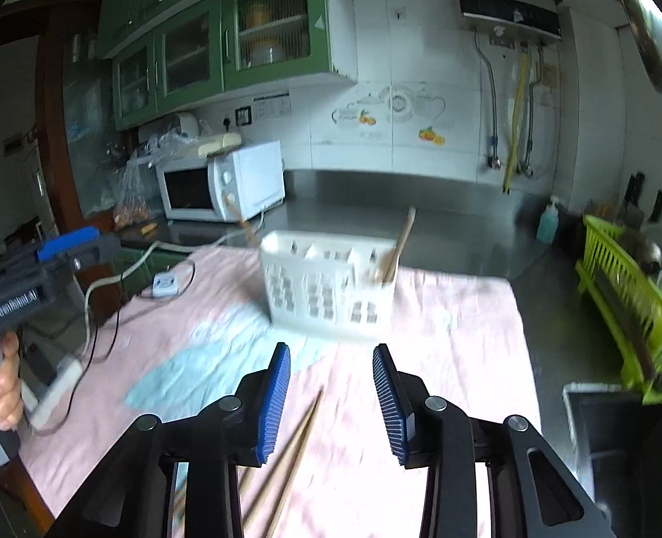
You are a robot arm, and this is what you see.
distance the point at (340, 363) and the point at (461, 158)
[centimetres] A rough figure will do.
It comes to 90 cm.
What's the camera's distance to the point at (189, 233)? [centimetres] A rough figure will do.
That's 92 cm.
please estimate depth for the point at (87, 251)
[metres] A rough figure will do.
I'd estimate 0.14 m.
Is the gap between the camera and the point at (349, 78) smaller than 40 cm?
No
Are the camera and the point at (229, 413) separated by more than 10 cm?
No
